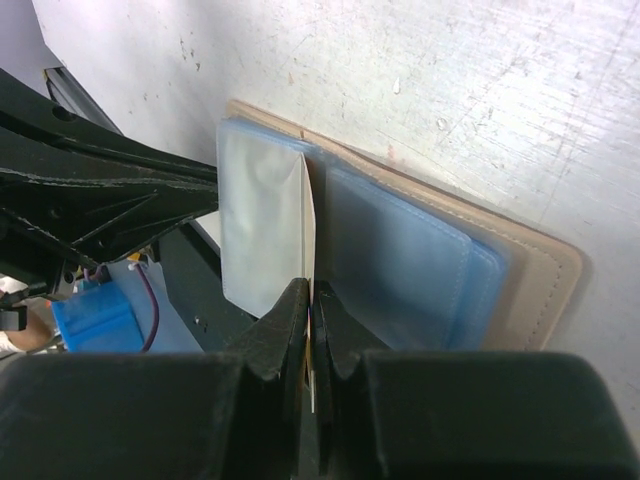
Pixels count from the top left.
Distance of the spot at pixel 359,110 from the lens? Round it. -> Depth: 12 centimeters.
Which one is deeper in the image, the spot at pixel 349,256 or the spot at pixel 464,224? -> The spot at pixel 349,256 lies farther out.
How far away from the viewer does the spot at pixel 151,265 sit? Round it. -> Estimated at 46 centimeters.
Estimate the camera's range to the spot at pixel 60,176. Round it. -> Roughly 16 centimeters from the viewpoint.
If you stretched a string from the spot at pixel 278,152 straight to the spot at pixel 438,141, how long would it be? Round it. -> About 7 centimeters apart.
